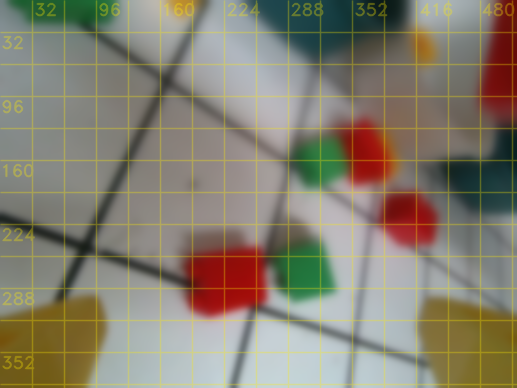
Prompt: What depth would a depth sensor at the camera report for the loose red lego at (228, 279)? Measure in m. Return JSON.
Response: {"estimate_m": 0.168}

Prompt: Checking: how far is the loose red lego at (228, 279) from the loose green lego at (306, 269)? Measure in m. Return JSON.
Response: {"estimate_m": 0.051}

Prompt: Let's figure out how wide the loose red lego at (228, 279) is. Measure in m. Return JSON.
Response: {"estimate_m": 0.041}

